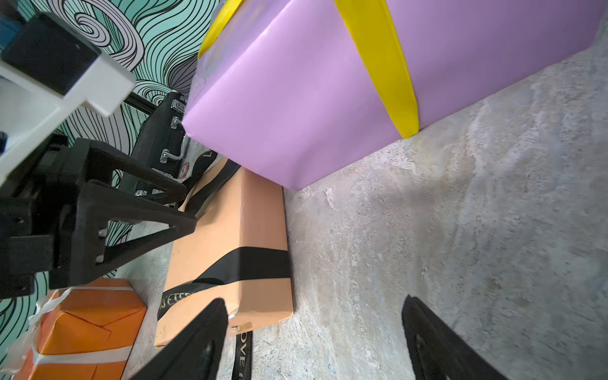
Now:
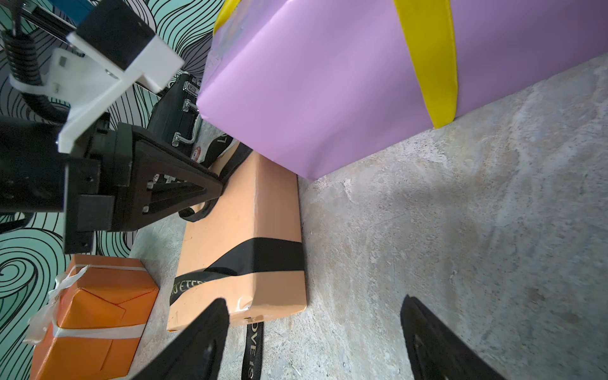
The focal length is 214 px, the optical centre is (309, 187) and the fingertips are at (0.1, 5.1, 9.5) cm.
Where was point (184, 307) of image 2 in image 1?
[172, 321]
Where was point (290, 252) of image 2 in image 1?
[276, 260]
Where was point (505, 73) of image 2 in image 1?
[457, 90]
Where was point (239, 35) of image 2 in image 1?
[221, 60]
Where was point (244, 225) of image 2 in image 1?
[230, 236]
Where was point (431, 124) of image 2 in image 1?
[399, 135]
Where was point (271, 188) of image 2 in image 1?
[256, 199]
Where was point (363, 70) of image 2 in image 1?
[331, 90]
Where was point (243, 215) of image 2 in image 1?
[230, 226]
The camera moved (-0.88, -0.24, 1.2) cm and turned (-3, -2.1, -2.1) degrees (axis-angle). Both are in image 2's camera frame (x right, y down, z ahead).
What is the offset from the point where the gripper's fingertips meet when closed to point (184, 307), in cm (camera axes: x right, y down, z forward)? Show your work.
Match in image 1: (172, 321)
Lens distortion: small
Corrected for the turn = (172, 321) rotated by (3, 2.1, 2.1) degrees = (182, 299)
Parallax in y = 299 − 307 = -8 px, too small to triangulate
Depth ≈ 20.1 cm
Right of the camera ≈ -11.8 cm
Down from the camera ≈ 10.6 cm
Offset = (right, down, depth) − fingertips = (-11.8, 10.6, 20.1) − (0.1, 5.1, 9.5) = (-11.9, 5.5, 10.6) cm
Between the fingers? no
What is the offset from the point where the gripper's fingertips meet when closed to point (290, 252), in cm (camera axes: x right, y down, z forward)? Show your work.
Match in image 1: (276, 260)
Lens distortion: small
Corrected for the turn = (276, 260) rotated by (3, 2.1, 2.1) degrees = (282, 246)
Parallax in x = 282 − 290 = -8 px, too small to triangulate
Depth ≈ 19.8 cm
Right of the camera ≈ -1.7 cm
Down from the camera ≈ 5.6 cm
Offset = (right, down, depth) − fingertips = (-1.7, 5.6, 19.8) − (0.1, 5.1, 9.5) = (-1.8, 0.5, 10.3) cm
Between the fingers? no
